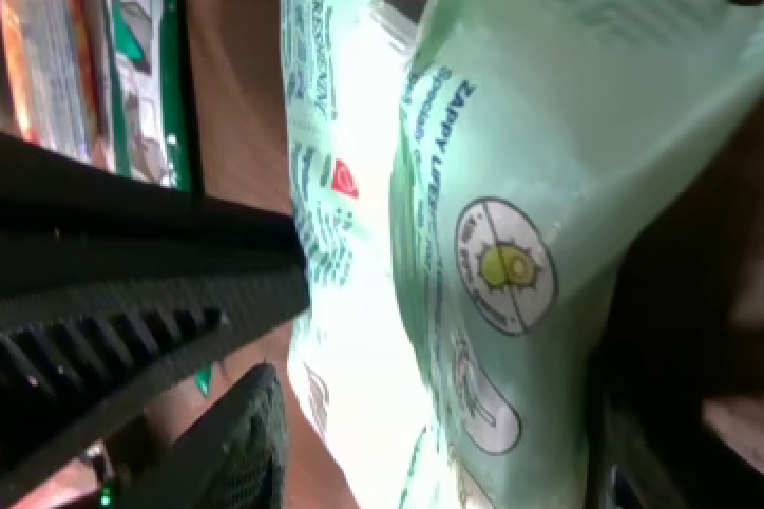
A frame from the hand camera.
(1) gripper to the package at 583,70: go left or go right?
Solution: right
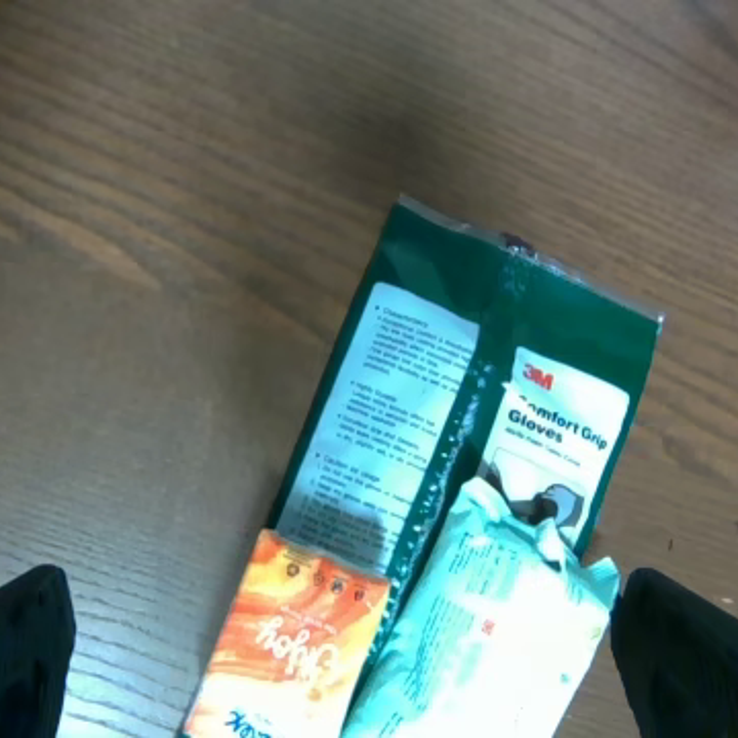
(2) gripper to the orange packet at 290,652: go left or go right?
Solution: left
